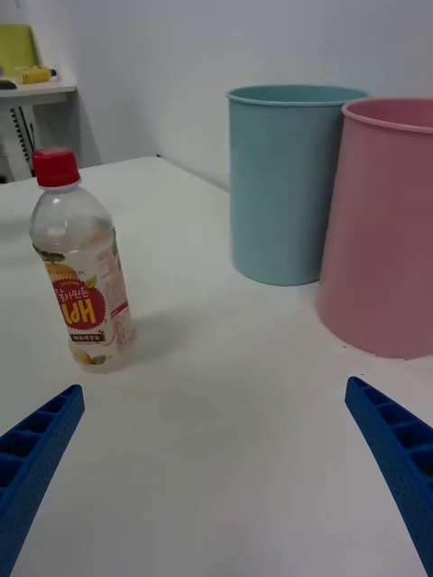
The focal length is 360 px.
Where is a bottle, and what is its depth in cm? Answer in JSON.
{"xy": [81, 268], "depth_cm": 28.9}
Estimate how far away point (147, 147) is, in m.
1.07
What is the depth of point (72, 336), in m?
0.34
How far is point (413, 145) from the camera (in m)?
0.26
